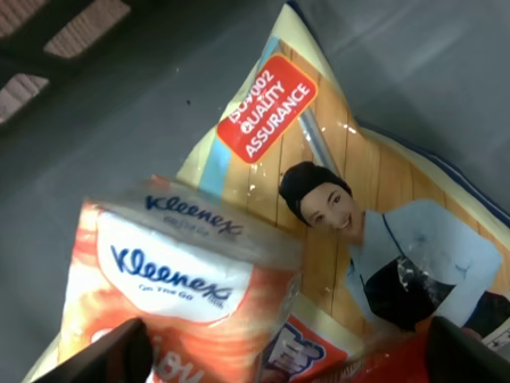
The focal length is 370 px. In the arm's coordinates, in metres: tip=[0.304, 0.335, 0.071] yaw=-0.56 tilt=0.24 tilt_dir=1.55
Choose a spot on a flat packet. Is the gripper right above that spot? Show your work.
Flat packet: pixel (402, 228)
Spot straight below the gripper: (285, 337)
Gap right in the picture: about 0.030 m
Gap up in the picture: about 0.025 m
Picture right, in the arm's axes = (cos(yaw), sin(yaw)) = (cos(-0.56), sin(-0.56)) = (0.847, -0.531)
Picture up, in the arm's axes = (-sin(yaw), cos(yaw)) = (0.531, 0.847)
Move = gap right * picture right + gap up * picture up = 0.030 * (0.847, -0.531) + 0.025 * (0.531, 0.847) = (0.039, 0.005) m
New position = tip + move = (0.304, 0.335) + (0.039, 0.005) = (0.343, 0.340) m
Length of the move = sqrt(0.039^2 + 0.005^2) = 0.039 m
Lined up (within 0.02 m)? 0.039 >= 0.02, so no
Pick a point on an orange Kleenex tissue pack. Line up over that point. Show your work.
Orange Kleenex tissue pack: pixel (180, 284)
Spot straight below the gripper: (285, 337)
Gap right in the picture: about -0.023 m
Gap up in the picture: about 0.018 m
Picture right, in the arm's axes = (cos(yaw), sin(yaw)) = (cos(-0.56), sin(-0.56)) = (0.847, -0.531)
Picture up, in the arm's axes = (-sin(yaw), cos(yaw)) = (0.531, 0.847)
Move = gap right * picture right + gap up * picture up = -0.023 * (0.847, -0.531) + 0.018 * (0.531, 0.847) = (-0.010, 0.027) m
New position = tip + move = (0.304, 0.335) + (-0.010, 0.027) = (0.294, 0.362) m
Length of the move = sqrt((-0.010)^2 + 0.027^2) = 0.029 m
Lined up before the move (within 0.02 m)? 0.029 >= 0.02, so no
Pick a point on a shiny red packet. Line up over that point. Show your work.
Shiny red packet: pixel (367, 382)
Spot straight below the gripper: (285, 337)
Gap right in the picture: about 0.023 m
Gap up in the picture: about -0.020 m
Picture right, in the arm's axes = (cos(yaw), sin(yaw)) = (cos(-0.56), sin(-0.56)) = (0.847, -0.531)
Picture up, in the arm's axes = (-sin(yaw), cos(yaw)) = (0.531, 0.847)
Move = gap right * picture right + gap up * picture up = 0.023 * (0.847, -0.531) + (-0.020) * (0.531, 0.847) = (0.009, -0.029) m
New position = tip + move = (0.304, 0.335) + (0.009, -0.029) = (0.313, 0.306) m
Length of the move = sqrt(0.009^2 + (-0.029)^2) = 0.030 m
Lined up before the move (within 0.02 m)? 0.030 >= 0.02, so no
